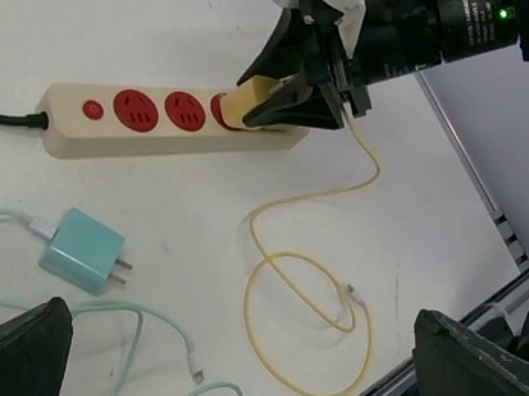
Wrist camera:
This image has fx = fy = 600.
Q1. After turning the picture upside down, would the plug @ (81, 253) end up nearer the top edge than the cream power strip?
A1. yes

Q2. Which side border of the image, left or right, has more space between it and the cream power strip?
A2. right

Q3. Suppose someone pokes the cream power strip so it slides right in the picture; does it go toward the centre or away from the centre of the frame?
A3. toward the centre

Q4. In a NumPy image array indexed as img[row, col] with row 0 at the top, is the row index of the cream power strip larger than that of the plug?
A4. no

